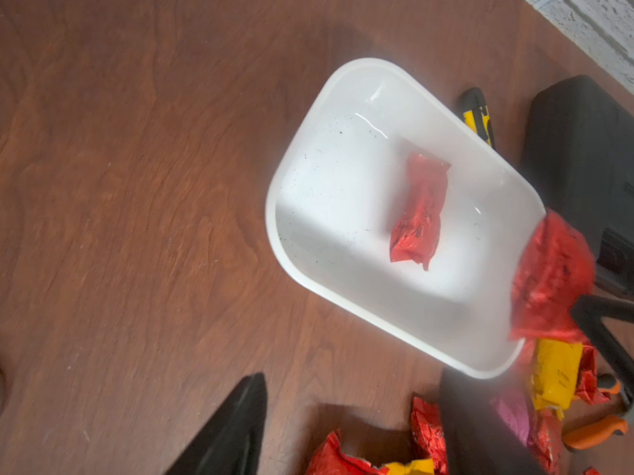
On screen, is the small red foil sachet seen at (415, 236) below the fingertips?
No.
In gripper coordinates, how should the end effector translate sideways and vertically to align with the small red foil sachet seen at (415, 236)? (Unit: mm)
Aligning the claw with the small red foil sachet seen at (415, 236) in the tool frame takes 52mm to the right and 65mm down.
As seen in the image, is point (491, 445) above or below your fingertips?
In the image, point (491, 445) is below the fingertips.
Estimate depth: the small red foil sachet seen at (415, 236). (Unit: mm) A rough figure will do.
The small red foil sachet seen at (415, 236) sits about 282mm away.
